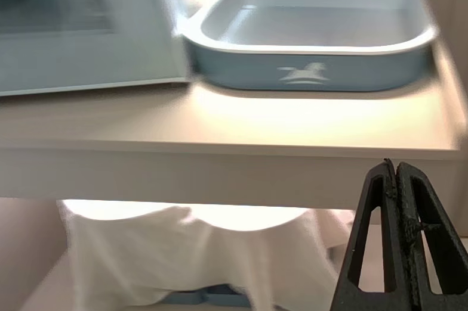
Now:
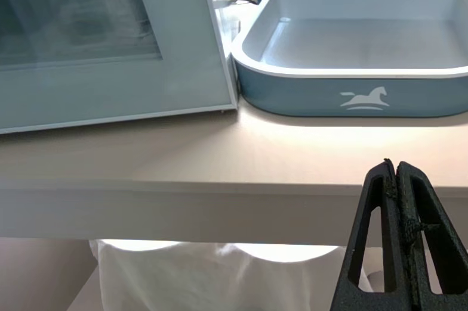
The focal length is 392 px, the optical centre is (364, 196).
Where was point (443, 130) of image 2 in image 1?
[374, 102]
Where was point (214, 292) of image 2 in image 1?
[178, 261]
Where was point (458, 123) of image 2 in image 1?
[390, 97]
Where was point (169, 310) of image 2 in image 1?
[137, 279]
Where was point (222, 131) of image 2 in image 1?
[175, 101]
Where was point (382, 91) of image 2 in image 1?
[320, 66]
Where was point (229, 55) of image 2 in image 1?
[181, 33]
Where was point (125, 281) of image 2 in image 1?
[95, 250]
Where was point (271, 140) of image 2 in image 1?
[217, 109]
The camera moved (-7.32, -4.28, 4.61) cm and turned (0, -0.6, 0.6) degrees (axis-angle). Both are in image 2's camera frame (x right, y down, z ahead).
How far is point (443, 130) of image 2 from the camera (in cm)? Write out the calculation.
Match in image 1: (374, 102)
Lens distortion: small
Corrected for the turn = (374, 102) rotated by (0, 0.6, -0.6) degrees = (377, 102)
Shift in x = 377 - 443 = -66 px
Pixels from centre = 377 - 364 = 13 px
Depth = (focal length · move right - pixels from centre · move ahead) / shift = (392 · (-7.32) - 13 · 4.61) / (-66) = (-2869.44 - 59.93) / (-66) = -2929.37 / (-66) = 44.4 cm
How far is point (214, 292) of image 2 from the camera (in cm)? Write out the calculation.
Match in image 1: (178, 261)
Lens distortion: small
Corrected for the turn = (178, 261) rotated by (0, 0.6, -0.6) degrees = (184, 263)
Shift in x = 184 - 214 = -30 px
Pixels from centre = 184 - 364 = -180 px
Depth = (focal length · move right - pixels from centre · move ahead) / shift = (392 · (-7.32) - (-180) · 4.61) / (-30) = (-2869.44 - (-829.8)) / (-30) = -2039.64 / (-30) = 68.0 cm
